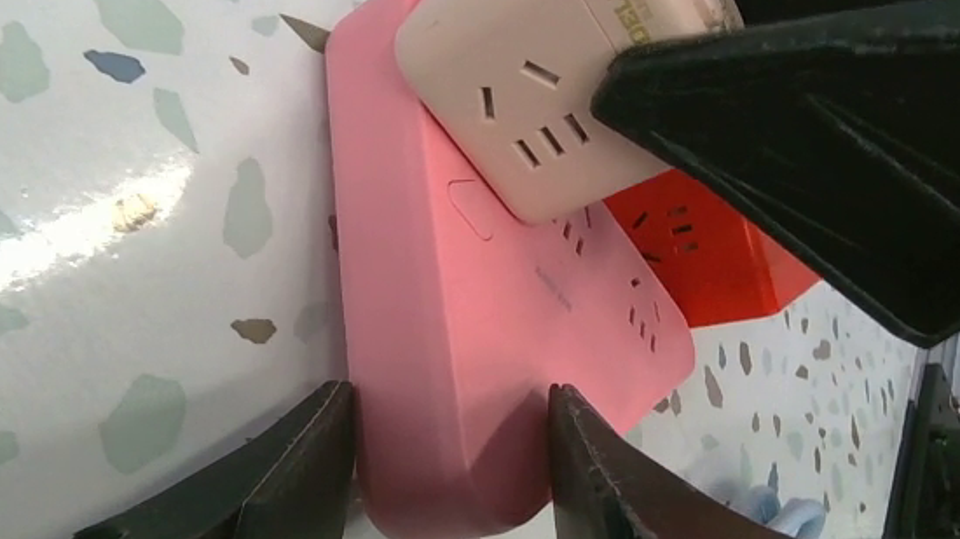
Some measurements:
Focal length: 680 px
fingertip plane to the red cube adapter located at (x=720, y=252): 7.0 cm
lateral correction for the red cube adapter located at (x=720, y=252): Right
the pink power strip located at (x=475, y=297) side-to-side offset from the jaws: 0.6 cm right
jaw tips to the pink power strip located at (x=475, y=297) forward along the approach axis: 1.3 cm
